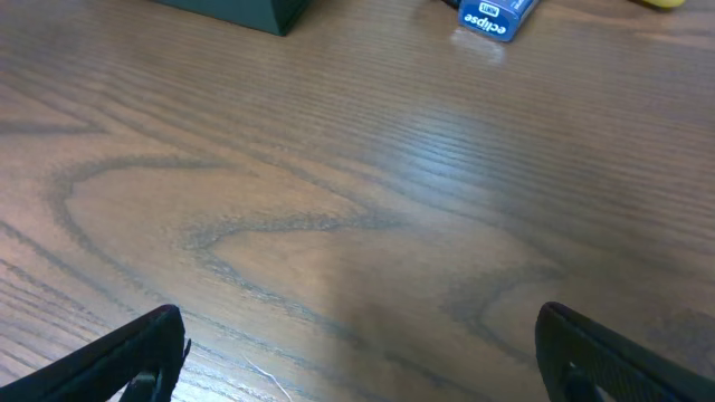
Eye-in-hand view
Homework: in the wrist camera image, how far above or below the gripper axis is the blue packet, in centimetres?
Target offset 8 cm up.
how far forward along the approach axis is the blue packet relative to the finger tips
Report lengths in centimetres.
Still 19 cm.
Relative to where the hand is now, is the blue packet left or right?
Easy: right.
